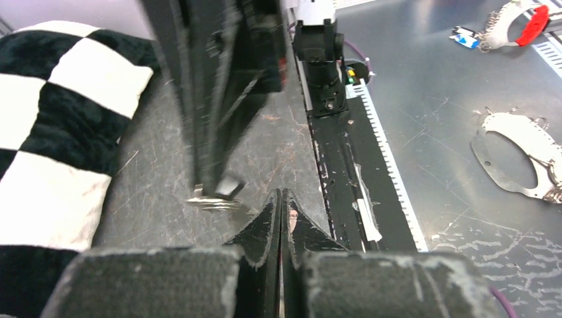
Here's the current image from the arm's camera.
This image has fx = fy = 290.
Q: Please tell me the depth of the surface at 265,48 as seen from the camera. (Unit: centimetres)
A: The camera is 16.3 centimetres from the surface at 265,48.
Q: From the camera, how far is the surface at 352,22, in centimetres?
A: The camera is 71.0 centimetres from the surface at 352,22.
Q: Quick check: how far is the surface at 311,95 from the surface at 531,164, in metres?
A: Somewhere around 0.392 metres.
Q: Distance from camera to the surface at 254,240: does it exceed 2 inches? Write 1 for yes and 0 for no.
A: 1
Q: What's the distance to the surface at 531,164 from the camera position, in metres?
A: Roughly 0.444 metres.
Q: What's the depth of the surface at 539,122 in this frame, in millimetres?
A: I'd say 479 millimetres.
